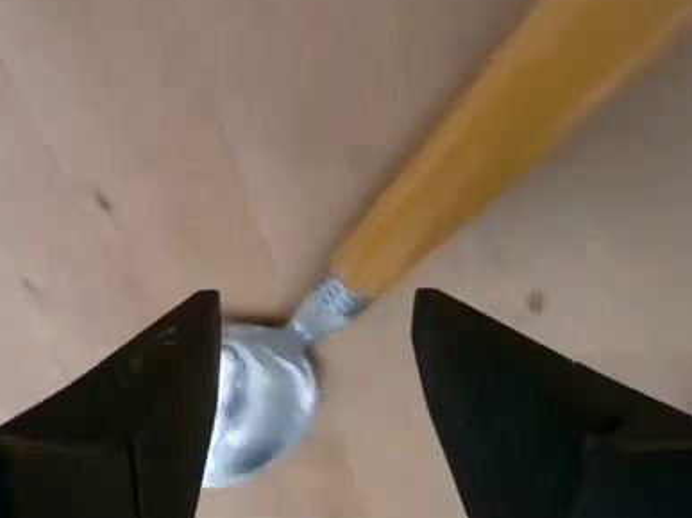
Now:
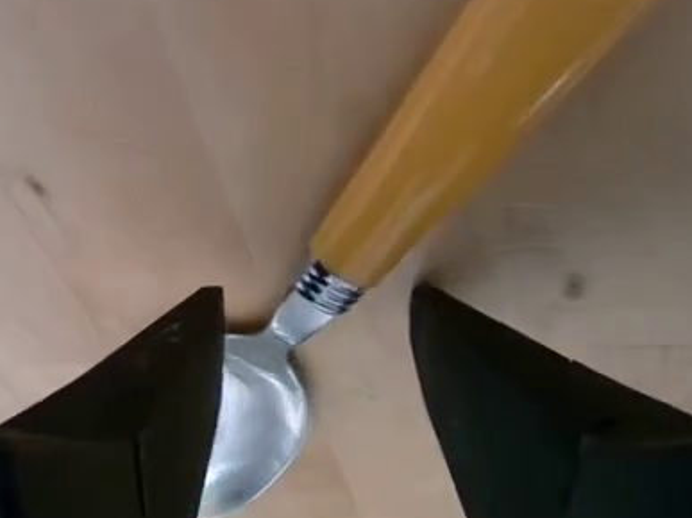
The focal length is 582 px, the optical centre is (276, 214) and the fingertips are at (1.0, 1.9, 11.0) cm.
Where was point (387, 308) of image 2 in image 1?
[389, 314]
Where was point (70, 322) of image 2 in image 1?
[121, 309]
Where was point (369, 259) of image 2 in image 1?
[378, 272]
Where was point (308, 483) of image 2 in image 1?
[313, 460]
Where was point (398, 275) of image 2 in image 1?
[403, 287]
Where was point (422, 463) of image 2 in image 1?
[421, 448]
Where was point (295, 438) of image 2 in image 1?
[306, 420]
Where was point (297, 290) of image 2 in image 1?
[315, 294]
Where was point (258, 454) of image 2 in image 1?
[273, 430]
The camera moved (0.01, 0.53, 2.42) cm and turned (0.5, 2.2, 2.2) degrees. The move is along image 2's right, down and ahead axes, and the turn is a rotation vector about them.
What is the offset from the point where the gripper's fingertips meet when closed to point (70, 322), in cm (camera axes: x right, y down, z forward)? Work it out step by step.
In image 1: (121, 309)
Lens distortion: small
Without the rotation = (121, 309) rotated by (-0.5, -2.2, -2.2) degrees = (100, 322)
Disparity in x = 100 - 70 = 30 px
Pixels from centre = 100 - 276 = -176 px
Depth = (focal length * move right - pixels from centre * move ahead) / disparity = (582 * 0.01 - (-176) * 2.42) / 30 = (5.82 - (-425.92)) / 30 = 431.74 / 30 = 14.4 cm
Right of the camera = (x - centre x) * depth / focal length = (70 - 276) * 14.4 / 582 = -5.1 cm
Down from the camera = (y - centre y) * depth / focal length = (322 - 214) * 14.4 / 582 = 2.7 cm
Offset = (right, down, depth) - fingertips = (-5.1, 2.7, 14.4) - (1.0, 1.9, 11.0) = (-6.1, 0.8, 3.4) cm
Between the fingers? no
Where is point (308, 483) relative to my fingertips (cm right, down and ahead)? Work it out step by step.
In image 1: (313, 460)
Lens distortion: small
Without the rotation = (313, 460) rotated by (-0.5, -2.2, -2.2) degrees = (300, 464)
Disparity in y = 464 - 483 = -19 px
Pixels from centre = 464 - 214 = 250 px
Depth = (focal length * move down - pixels from centre * move ahead) / disparity = (582 * 0.53 - 250 * 2.42) / (-19) = (308.46 - 605) / (-19) = -296.54 / (-19) = 15.6 cm
Right of the camera = (x - centre x) * depth / focal length = (308 - 276) * 15.6 / 582 = 0.9 cm
Down from the camera = (y - centre y) * depth / focal length = (483 - 214) * 15.6 / 582 = 7.2 cm
Offset = (right, down, depth) - fingertips = (0.9, 7.2, 15.6) - (1.0, 1.9, 11.0) = (-0.1, 5.3, 4.6) cm
Between the fingers? no
